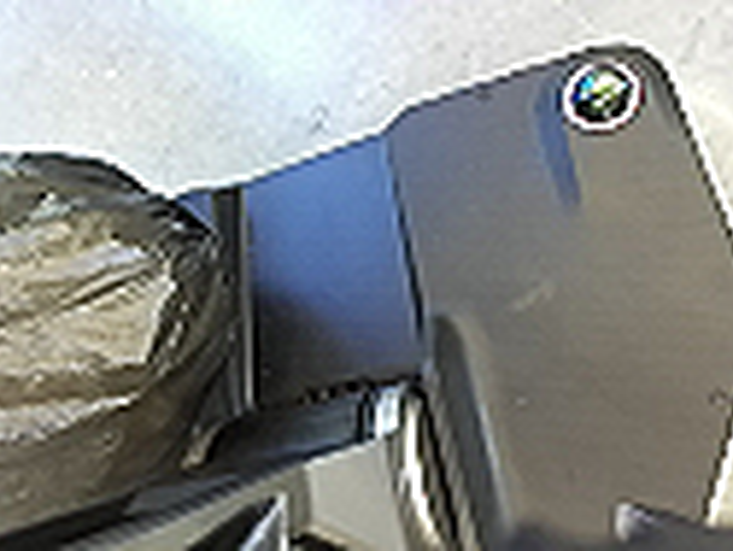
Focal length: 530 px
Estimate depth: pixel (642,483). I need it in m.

0.361

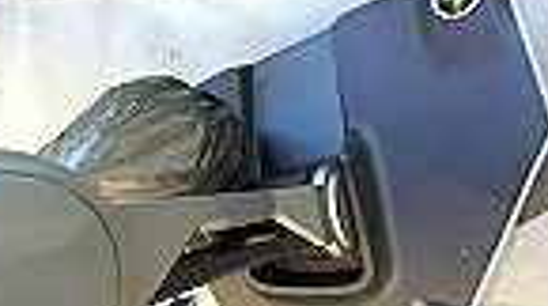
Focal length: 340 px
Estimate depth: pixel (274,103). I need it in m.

0.602

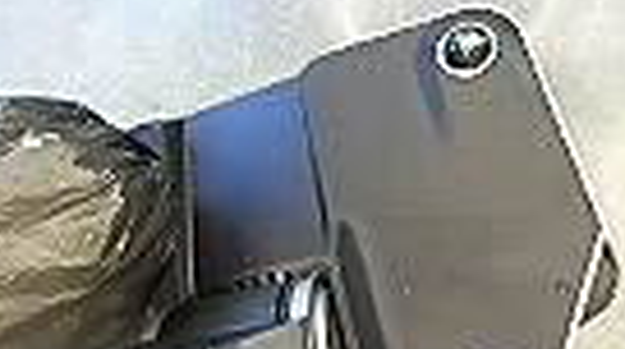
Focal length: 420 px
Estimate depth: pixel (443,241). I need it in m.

0.403

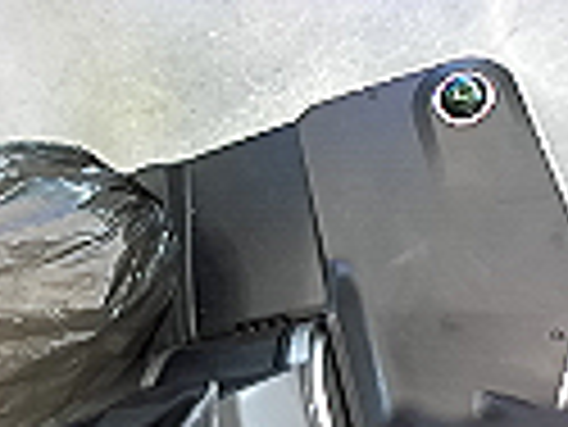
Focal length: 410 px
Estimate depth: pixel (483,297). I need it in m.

0.379

